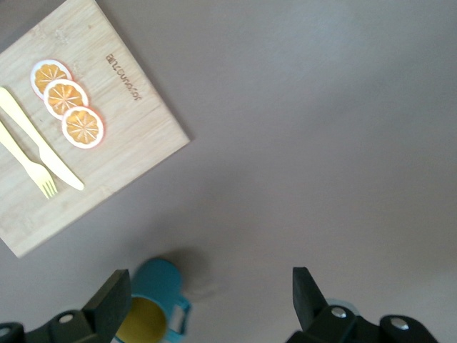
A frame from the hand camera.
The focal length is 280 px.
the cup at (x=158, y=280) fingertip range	0.25 metres
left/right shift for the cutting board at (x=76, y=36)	left by 0.19 metres
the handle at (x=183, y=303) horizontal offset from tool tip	left by 0.06 metres
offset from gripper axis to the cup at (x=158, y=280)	left by 0.09 metres; down by 0.12 metres
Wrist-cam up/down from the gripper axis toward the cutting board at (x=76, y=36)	up
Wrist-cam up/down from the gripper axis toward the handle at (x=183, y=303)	down
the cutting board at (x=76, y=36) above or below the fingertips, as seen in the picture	above
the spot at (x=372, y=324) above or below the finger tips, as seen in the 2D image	below
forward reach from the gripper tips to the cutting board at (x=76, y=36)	0.22 metres
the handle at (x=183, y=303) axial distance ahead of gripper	0.25 metres
